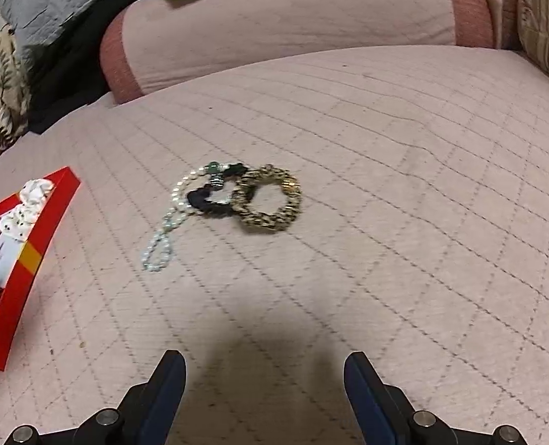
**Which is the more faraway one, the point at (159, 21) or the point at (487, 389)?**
I think the point at (159, 21).

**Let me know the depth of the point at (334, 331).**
About 158 mm.

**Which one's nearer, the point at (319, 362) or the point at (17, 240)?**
That would be the point at (319, 362).

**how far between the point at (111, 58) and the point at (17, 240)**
Best guess: 435 mm.

